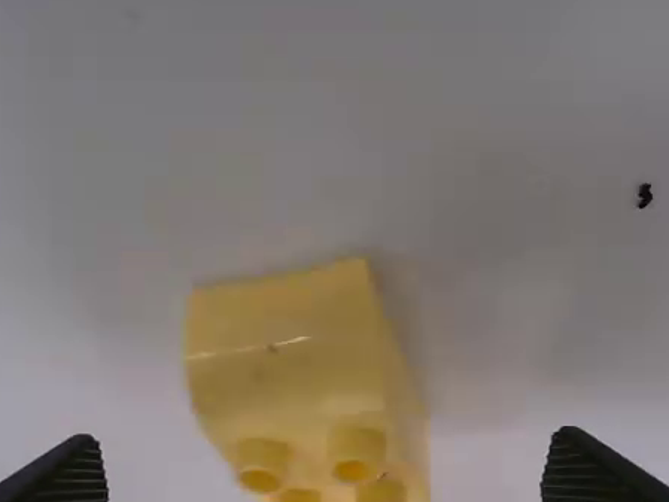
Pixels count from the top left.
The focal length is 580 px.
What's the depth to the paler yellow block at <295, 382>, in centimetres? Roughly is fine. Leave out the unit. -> 9
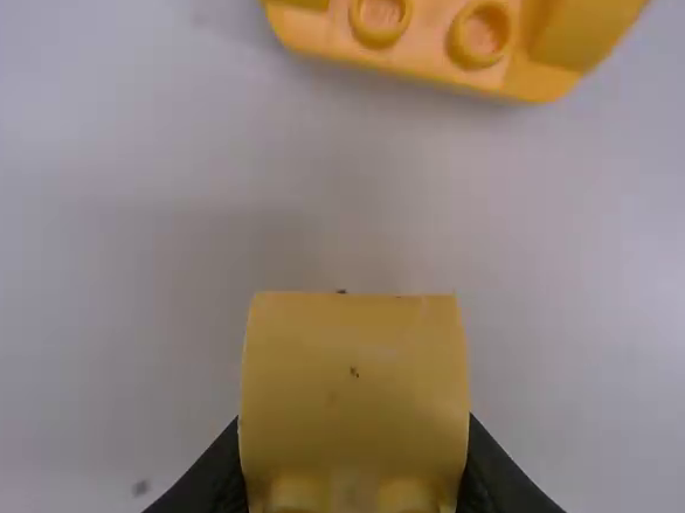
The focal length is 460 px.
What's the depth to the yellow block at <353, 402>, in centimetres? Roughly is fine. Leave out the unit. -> 6
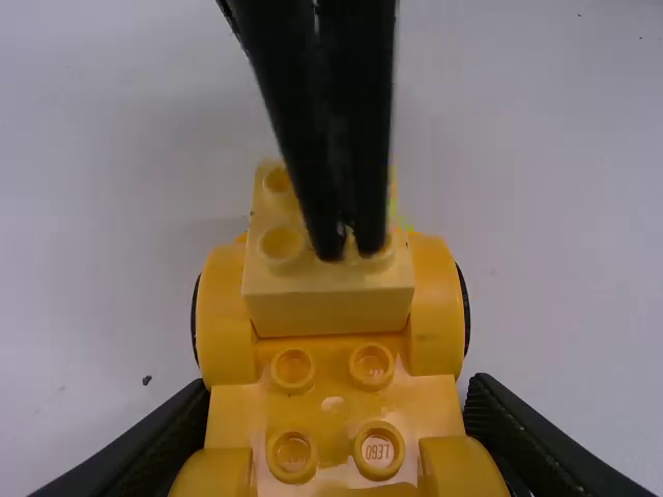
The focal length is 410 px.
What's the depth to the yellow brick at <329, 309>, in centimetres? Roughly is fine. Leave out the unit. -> 8
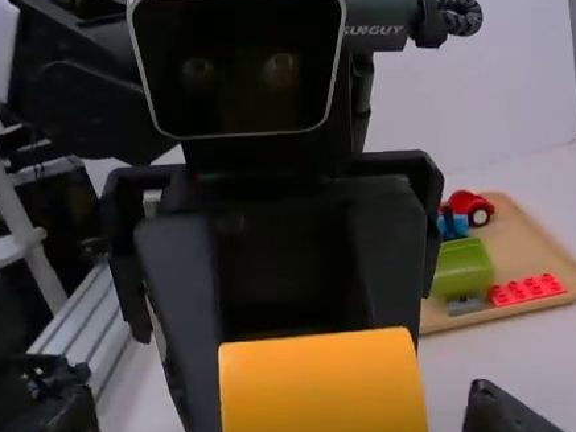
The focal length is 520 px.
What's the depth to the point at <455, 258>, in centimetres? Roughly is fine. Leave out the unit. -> 51
